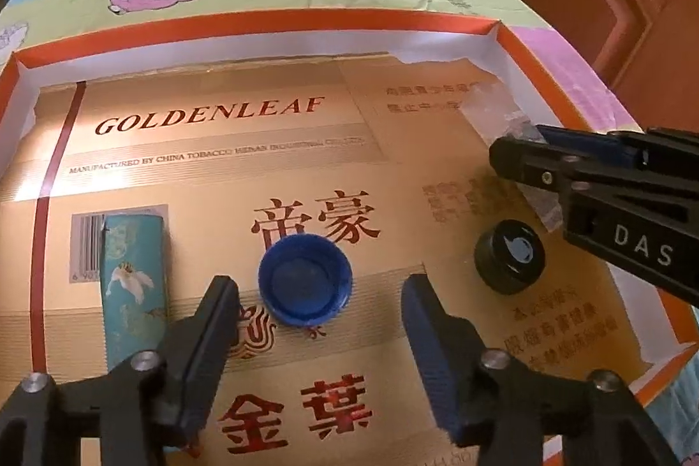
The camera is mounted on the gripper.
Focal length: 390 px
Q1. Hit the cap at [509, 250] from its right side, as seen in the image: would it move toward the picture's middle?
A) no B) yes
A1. B

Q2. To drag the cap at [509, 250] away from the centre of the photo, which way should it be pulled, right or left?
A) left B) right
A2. B

